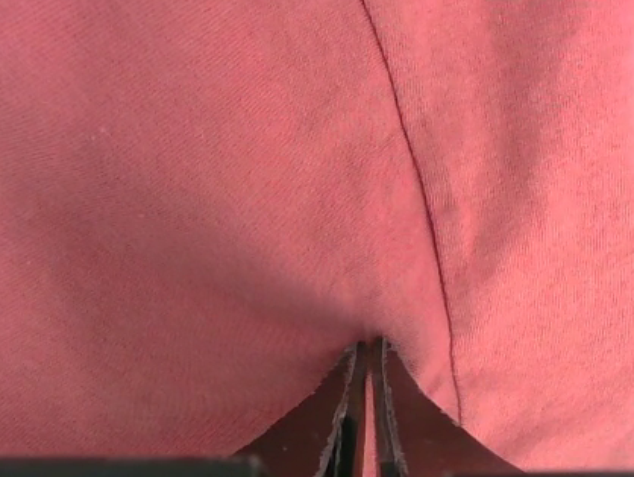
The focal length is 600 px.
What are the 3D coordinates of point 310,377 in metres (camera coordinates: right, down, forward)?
(-0.002, 0.034, 0.142)

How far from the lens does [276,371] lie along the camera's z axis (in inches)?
5.44

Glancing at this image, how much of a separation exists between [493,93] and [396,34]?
1.12 inches

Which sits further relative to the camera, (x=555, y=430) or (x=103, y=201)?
(x=555, y=430)

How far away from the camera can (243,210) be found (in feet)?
0.41

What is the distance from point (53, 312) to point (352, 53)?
0.264 feet

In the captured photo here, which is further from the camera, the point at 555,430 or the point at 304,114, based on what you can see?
the point at 555,430

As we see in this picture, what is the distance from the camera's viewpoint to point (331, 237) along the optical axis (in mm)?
135

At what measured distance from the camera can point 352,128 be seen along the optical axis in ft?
0.44

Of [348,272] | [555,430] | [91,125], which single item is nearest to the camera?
[91,125]

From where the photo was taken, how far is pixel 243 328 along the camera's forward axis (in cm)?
13.3

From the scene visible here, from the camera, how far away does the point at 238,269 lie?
0.13 meters

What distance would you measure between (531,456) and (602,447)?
0.096 ft

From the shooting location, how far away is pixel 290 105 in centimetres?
12.7

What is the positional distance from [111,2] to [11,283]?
5.5 cm

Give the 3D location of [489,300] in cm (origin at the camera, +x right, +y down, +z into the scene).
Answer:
(4.5, 1.6, 15.2)

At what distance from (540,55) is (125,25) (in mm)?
91

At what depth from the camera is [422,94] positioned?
0.14m

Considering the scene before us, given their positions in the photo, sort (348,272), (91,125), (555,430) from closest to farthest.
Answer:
(91,125)
(348,272)
(555,430)

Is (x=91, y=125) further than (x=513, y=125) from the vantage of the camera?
No

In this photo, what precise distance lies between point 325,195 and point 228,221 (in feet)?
0.07

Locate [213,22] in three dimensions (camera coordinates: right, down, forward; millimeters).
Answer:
(-19, -41, 117)

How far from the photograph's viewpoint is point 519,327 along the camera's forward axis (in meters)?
0.16
